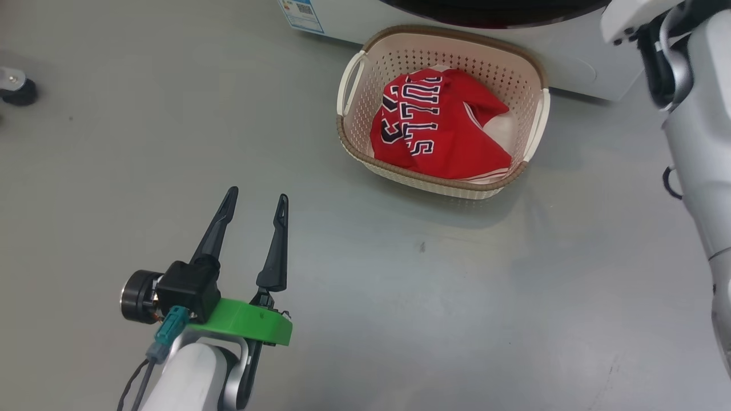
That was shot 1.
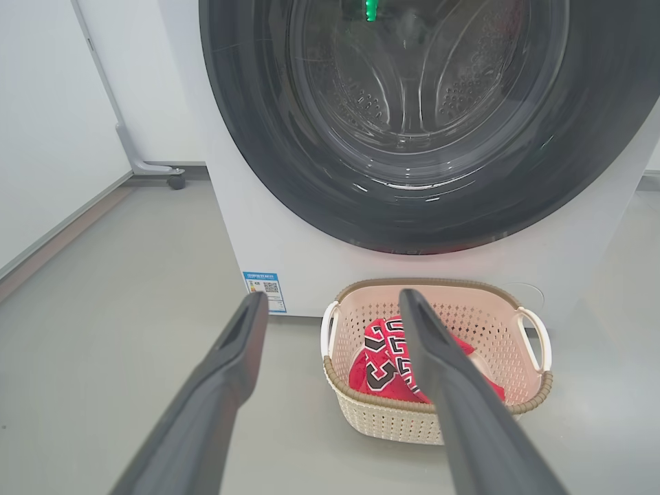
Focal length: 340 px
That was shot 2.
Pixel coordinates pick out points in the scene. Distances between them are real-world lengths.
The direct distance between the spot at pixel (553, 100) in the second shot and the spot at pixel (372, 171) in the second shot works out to 8.9 inches.
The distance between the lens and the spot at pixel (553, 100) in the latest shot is 15.5 inches.
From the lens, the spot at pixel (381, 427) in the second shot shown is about 17.4 inches away.
